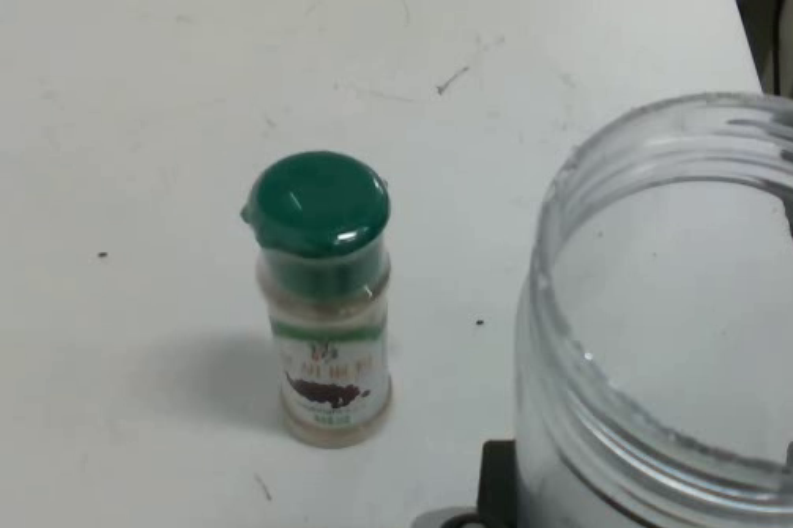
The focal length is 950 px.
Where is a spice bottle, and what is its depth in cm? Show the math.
Position in the image: (317, 208)
Edge pixels: (267, 299), (386, 298)
Span in the image = √((386 − 267)² + (299 − 298)²) = 119 px
Real span ≈ 3.3 cm
Depth = focal length × real span ÷ span in the image = 950 × 3.3 ÷ 119 = 26.3 cm
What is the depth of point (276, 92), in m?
0.422
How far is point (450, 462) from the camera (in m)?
0.325
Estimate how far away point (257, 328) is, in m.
0.351
